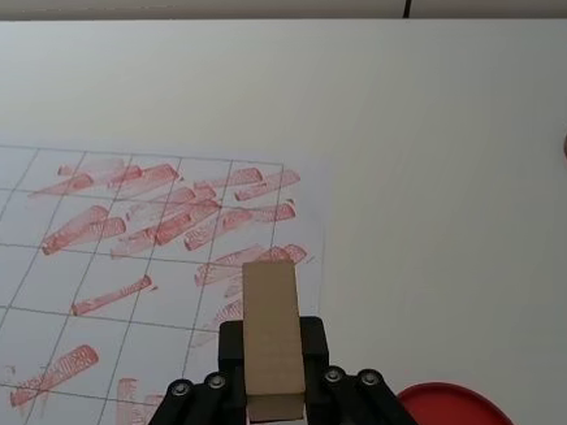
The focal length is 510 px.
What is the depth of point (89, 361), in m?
0.249
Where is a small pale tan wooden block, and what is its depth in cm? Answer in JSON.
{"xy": [275, 371], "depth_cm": 15.2}
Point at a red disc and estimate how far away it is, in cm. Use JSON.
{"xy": [464, 424], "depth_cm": 22.2}
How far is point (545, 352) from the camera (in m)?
0.246
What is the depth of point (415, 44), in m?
0.399
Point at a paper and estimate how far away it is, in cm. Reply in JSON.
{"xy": [31, 293], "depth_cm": 27.3}
